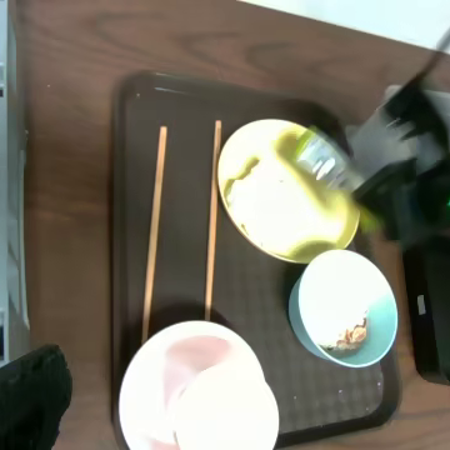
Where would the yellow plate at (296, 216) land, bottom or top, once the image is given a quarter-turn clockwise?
bottom
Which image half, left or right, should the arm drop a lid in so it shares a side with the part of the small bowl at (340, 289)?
right
